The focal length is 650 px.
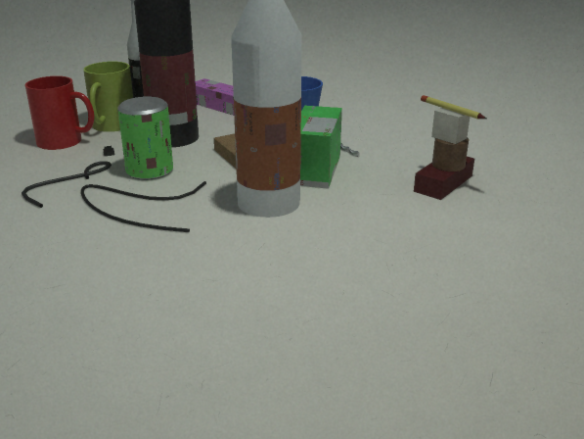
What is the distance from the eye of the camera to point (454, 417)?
0.571 m

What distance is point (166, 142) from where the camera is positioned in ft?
3.193

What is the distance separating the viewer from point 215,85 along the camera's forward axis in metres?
1.268

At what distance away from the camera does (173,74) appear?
1.038 metres

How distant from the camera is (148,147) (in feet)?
3.132

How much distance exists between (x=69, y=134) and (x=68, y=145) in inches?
0.74

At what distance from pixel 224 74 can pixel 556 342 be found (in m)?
1.010

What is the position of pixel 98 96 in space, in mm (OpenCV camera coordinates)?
(-340, -216, 1129)

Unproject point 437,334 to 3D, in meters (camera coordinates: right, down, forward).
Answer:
(0.146, 0.116, 0.669)

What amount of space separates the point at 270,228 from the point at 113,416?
356 millimetres

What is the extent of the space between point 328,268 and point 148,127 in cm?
35.8

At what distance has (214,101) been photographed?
1251 millimetres

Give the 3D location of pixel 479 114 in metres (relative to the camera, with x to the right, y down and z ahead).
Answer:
(0.251, -0.141, 0.888)

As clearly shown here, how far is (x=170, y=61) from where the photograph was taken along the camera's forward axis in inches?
40.42

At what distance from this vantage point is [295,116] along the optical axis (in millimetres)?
834

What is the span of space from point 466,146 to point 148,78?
1.664 ft

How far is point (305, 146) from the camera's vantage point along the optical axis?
0.934m
